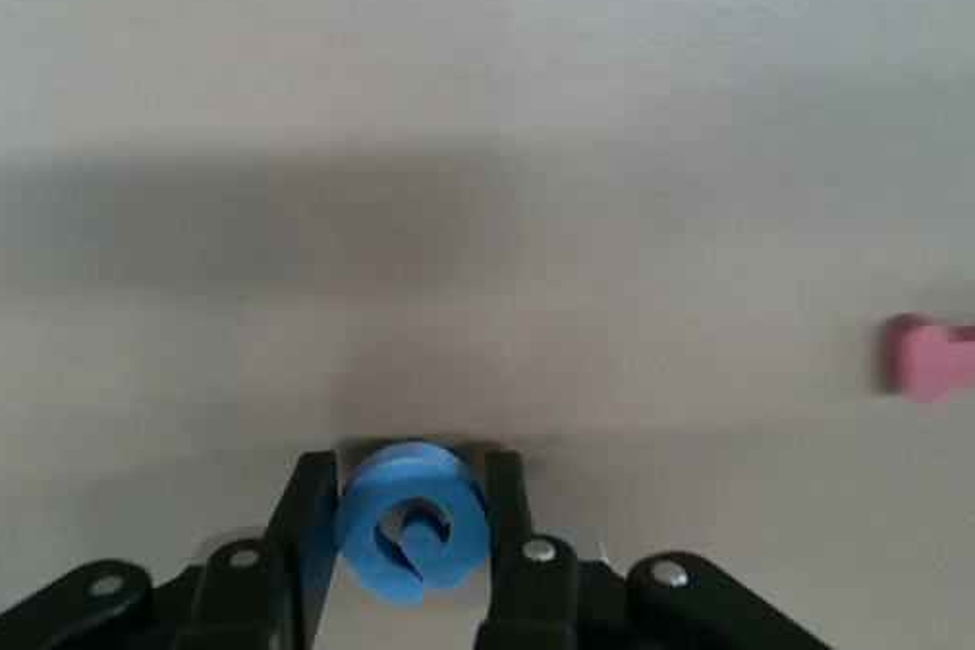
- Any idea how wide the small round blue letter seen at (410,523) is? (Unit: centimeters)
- Around 2.9 centimeters.
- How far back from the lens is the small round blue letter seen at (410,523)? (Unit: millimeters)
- Around 145 millimeters.
